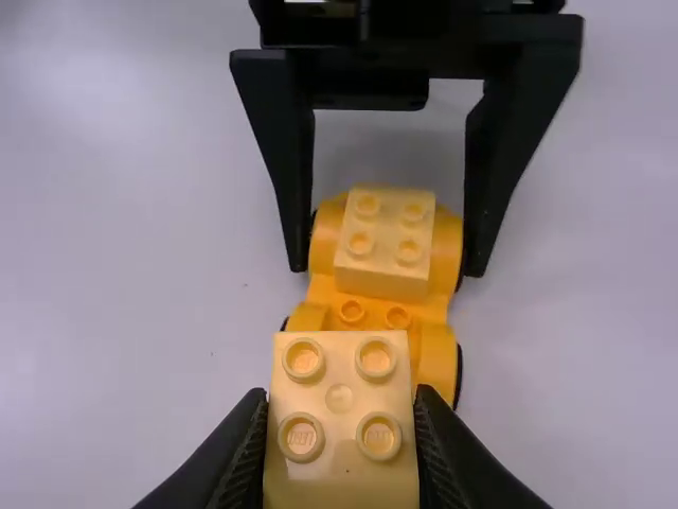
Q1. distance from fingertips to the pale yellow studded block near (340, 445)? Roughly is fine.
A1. around 1 cm

